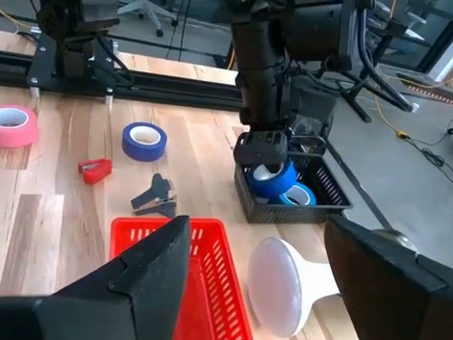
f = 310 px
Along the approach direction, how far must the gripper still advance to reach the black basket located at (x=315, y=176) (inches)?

around 14.7 inches

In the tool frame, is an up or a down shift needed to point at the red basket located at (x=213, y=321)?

down

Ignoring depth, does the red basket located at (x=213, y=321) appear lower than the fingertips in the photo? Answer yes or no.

yes

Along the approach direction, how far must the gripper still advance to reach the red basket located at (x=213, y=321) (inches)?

around 5.6 inches

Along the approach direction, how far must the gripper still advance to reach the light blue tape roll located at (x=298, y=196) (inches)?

around 13.4 inches

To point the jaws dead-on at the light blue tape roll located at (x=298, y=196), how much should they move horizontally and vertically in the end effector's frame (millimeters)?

right: 88 millimeters, down: 147 millimeters

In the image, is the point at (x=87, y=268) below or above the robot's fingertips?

below

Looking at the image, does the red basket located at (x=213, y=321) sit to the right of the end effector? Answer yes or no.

no

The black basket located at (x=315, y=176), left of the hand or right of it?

right

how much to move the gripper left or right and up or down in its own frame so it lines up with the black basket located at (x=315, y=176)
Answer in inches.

right: 4.8 inches, down: 5.0 inches

